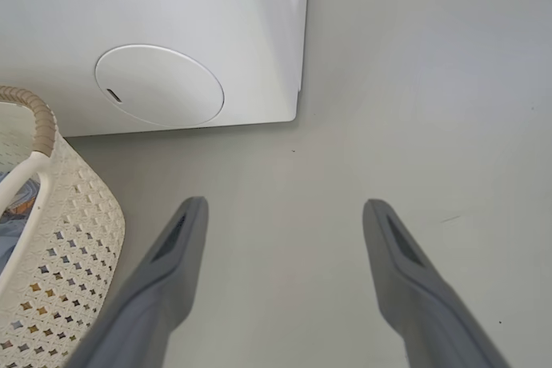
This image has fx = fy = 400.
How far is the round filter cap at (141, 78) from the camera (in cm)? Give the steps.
Actual span ≈ 10.1 cm
Edges: (97, 60), (219, 111)
Span in pixels = √((219 − 97)² + (111 − 60)²) = 132 px
Distance from the camera = focal length × actual span / span in pixels = 400 × 10.1 / 132 = 30.6 cm
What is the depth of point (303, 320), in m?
0.286
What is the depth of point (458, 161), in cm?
32.3
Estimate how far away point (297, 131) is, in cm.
37.5
